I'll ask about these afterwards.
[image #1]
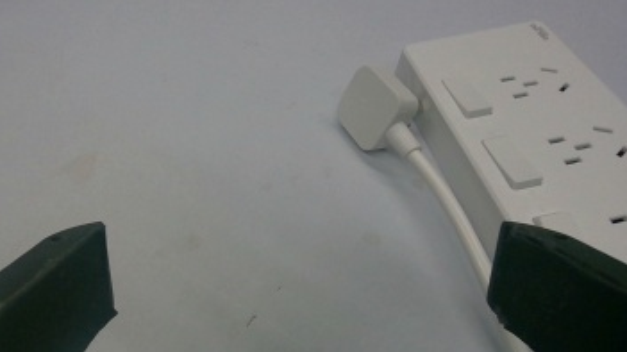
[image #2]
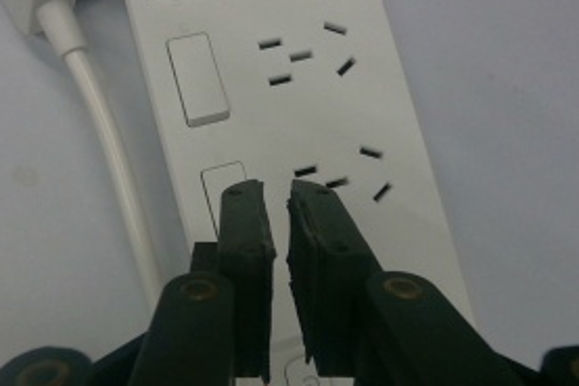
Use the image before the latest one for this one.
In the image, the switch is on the right.
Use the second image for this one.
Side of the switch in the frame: left.
